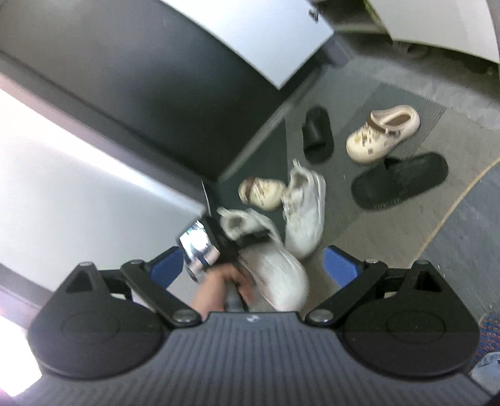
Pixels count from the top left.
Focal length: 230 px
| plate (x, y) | not in the image |
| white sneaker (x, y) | <304, 212> |
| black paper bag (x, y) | can't see any black paper bag |
